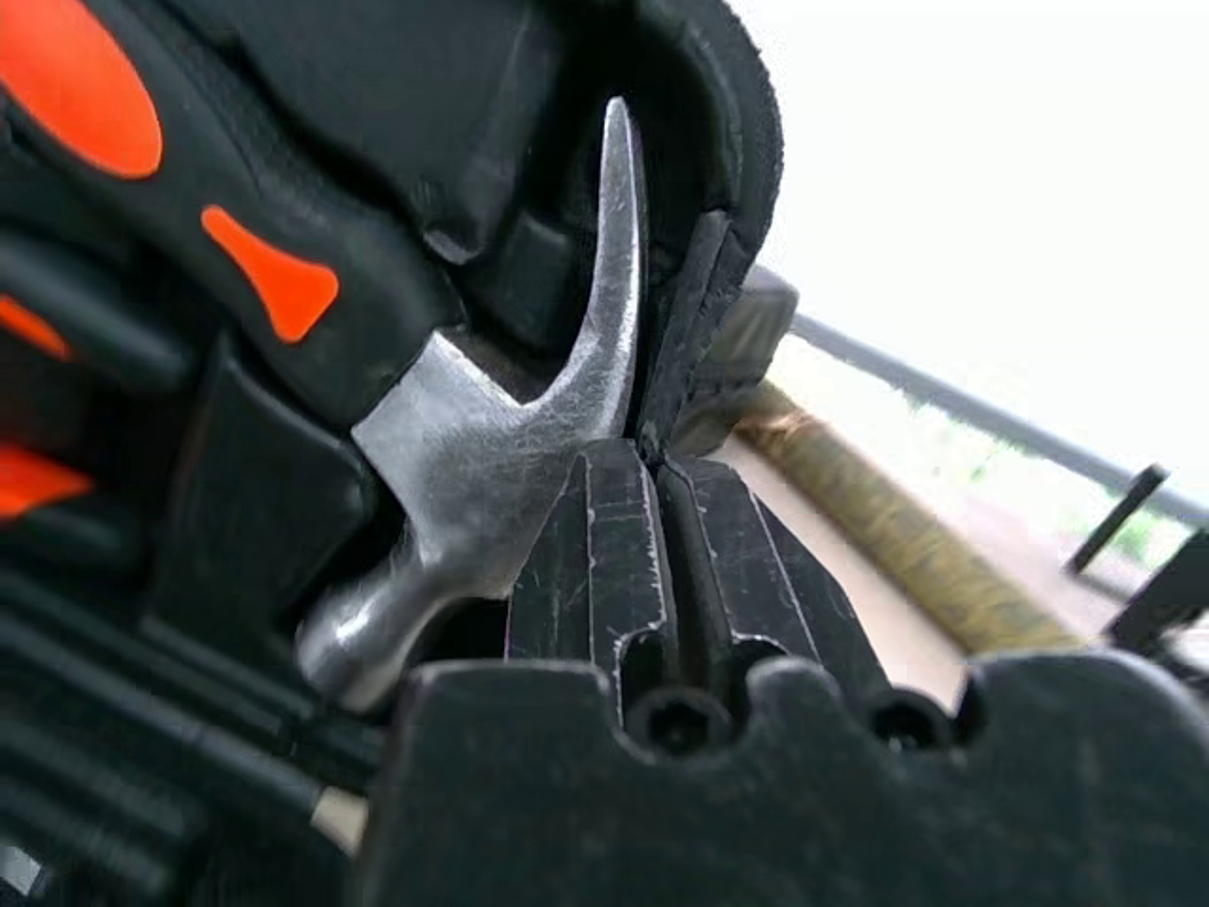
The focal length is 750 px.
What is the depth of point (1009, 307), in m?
0.663
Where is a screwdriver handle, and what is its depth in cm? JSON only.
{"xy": [123, 99], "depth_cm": 11.1}
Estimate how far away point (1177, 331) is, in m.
0.642
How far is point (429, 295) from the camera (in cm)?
11.8
